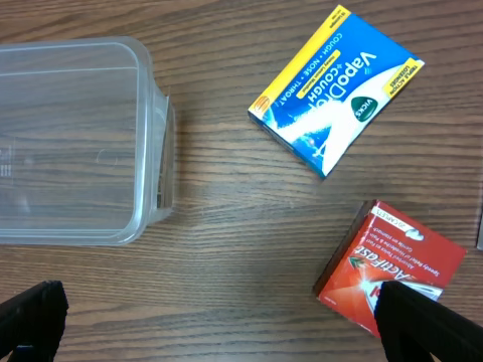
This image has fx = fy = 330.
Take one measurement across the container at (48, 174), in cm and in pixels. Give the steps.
Actual size ≈ 13.4 cm
Opposite edges: (35, 43), (35, 243)
Size in the image = 243 - 43 = 200 px
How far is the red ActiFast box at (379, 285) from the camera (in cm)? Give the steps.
Actual size ≈ 8.3 cm
Opposite edges: (357, 323), (418, 223)
Size in the image = sqrt((418 - 357)^2 + (323 - 223)^2) = 117 px
Distance = focal length * actual size / size in the image = 330 * 8.3 / 117 = 23.4 cm
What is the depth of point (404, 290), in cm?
8.3
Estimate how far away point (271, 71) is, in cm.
29.1
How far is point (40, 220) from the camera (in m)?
0.32
